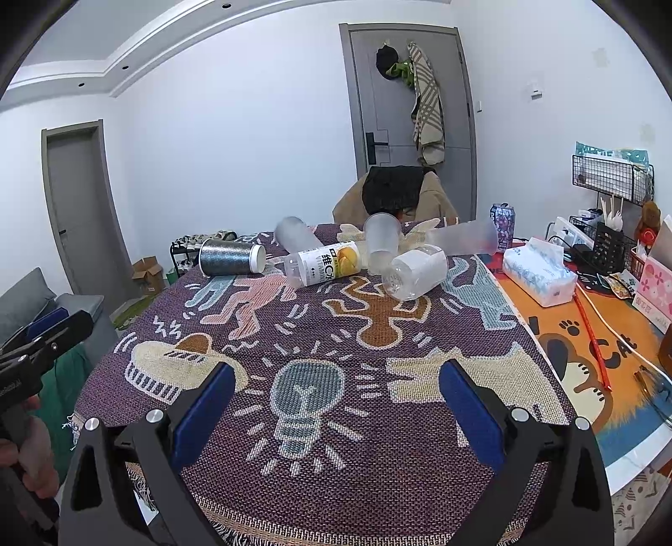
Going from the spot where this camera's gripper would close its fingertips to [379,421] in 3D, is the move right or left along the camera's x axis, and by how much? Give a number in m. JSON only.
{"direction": "right", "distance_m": 0.039}

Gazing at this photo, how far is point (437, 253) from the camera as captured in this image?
0.384 meters

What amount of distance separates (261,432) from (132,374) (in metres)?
0.237

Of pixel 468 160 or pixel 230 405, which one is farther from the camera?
pixel 468 160

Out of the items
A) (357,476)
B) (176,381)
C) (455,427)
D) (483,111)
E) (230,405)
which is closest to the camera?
(357,476)

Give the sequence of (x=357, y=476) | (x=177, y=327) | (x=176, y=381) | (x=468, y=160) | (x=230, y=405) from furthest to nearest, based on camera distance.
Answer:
(x=468, y=160)
(x=177, y=327)
(x=176, y=381)
(x=230, y=405)
(x=357, y=476)

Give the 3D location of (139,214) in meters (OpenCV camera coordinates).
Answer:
(-2.034, -0.759, 2.027)

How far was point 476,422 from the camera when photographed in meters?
0.074

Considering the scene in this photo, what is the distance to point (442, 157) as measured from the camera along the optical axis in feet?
4.784

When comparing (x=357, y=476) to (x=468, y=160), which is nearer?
(x=357, y=476)

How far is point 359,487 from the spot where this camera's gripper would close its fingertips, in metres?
0.125

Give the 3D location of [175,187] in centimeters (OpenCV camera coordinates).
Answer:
(-144.7, -90.2, 187.4)

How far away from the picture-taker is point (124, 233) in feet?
6.698

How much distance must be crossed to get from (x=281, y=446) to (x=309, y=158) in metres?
1.852

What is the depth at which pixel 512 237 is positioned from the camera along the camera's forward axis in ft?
1.640

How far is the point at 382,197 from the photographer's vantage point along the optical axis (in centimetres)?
107.5

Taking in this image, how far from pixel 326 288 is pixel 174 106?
7.714 feet

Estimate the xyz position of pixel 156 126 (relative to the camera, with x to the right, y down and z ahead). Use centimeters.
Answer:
(-164.6, -147.4, 158.0)

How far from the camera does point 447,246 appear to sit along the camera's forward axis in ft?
1.668

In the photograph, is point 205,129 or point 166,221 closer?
point 205,129

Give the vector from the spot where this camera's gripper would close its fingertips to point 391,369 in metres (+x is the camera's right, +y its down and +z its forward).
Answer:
(0.060, 0.054, 0.140)

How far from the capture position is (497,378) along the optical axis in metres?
0.225

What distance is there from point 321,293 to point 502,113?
149.6 cm

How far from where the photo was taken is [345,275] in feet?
1.526

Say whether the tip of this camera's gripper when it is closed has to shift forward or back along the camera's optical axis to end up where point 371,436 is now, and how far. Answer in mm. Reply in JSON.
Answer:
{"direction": "forward", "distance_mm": 71}

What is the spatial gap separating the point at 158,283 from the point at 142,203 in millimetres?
876

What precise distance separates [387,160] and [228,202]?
1291 millimetres
